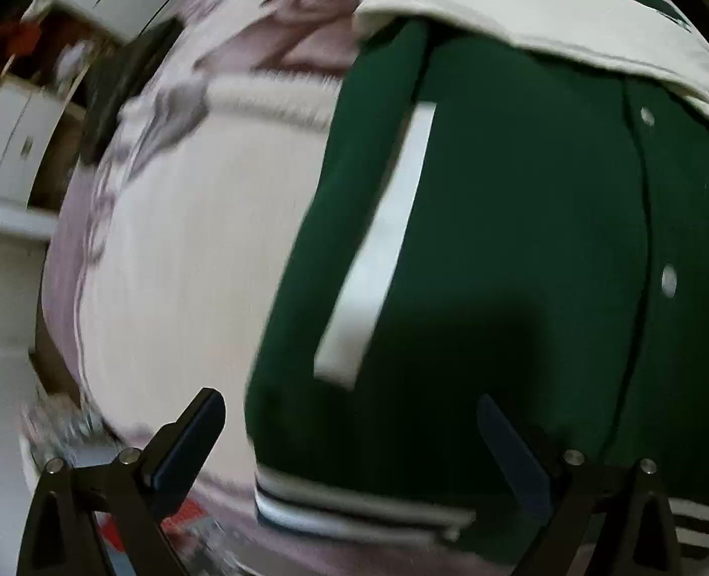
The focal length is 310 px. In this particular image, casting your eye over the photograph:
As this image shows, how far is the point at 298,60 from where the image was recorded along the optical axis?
8.51 inches

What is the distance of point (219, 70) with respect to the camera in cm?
25.1

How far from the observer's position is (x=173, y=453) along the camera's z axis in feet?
0.22

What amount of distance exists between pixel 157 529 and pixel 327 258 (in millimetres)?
134

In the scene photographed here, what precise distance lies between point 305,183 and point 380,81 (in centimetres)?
8.6

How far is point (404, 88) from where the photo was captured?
0.515 feet

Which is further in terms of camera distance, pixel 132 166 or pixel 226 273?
pixel 132 166

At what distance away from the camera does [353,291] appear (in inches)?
5.96

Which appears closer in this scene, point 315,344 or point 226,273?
point 315,344

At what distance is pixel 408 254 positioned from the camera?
149mm

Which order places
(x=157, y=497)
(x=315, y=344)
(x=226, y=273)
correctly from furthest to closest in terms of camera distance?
(x=226, y=273) > (x=315, y=344) > (x=157, y=497)

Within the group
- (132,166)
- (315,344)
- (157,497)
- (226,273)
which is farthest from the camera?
(132,166)

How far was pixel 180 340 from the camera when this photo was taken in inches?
8.63

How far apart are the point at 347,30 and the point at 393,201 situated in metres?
0.20

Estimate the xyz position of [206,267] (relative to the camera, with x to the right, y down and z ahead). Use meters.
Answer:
(-0.114, -0.017, 0.218)

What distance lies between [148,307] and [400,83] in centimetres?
27.0

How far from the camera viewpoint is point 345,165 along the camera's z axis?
15.7 centimetres

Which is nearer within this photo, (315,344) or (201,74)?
(315,344)

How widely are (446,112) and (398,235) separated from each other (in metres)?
0.08

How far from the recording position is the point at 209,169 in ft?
0.76

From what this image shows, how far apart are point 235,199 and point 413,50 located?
0.556 ft

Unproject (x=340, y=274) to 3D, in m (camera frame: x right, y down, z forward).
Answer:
(-0.007, -0.007, 0.153)

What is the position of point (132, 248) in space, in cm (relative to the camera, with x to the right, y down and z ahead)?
(-23.1, -4.2, 25.9)
